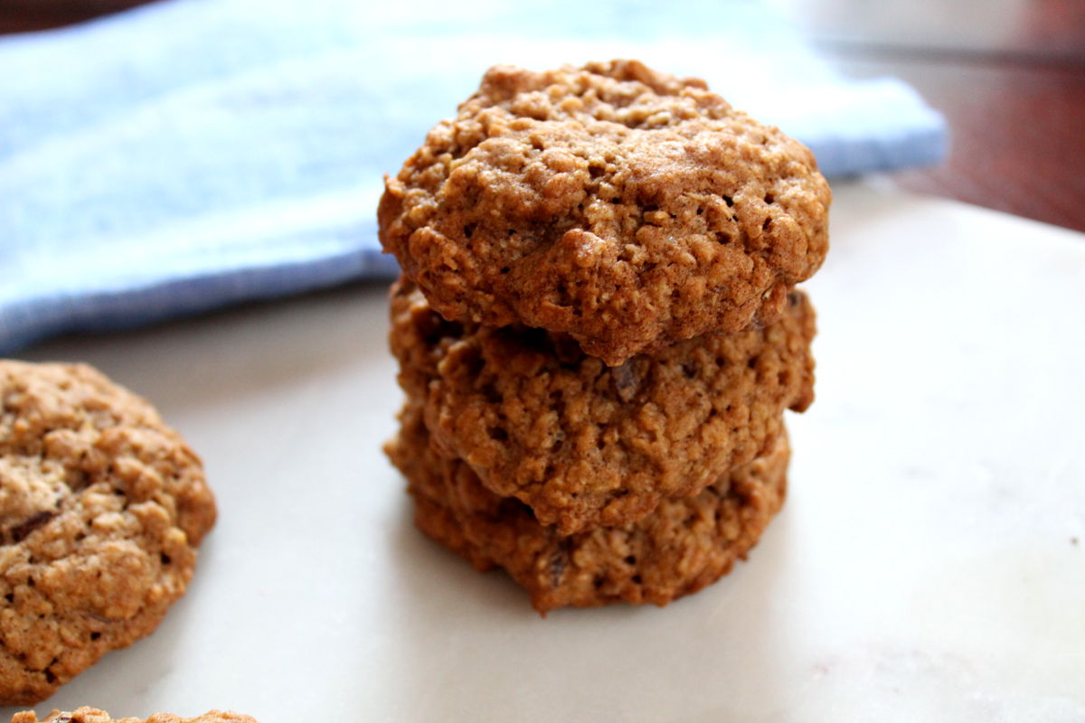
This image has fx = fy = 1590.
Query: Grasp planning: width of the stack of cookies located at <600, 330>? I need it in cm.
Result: About 6.6 cm across.
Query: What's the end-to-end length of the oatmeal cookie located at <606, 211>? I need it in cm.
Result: Probably 6.7 cm.
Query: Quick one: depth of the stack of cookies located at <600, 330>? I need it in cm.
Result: About 23.3 cm from the camera.
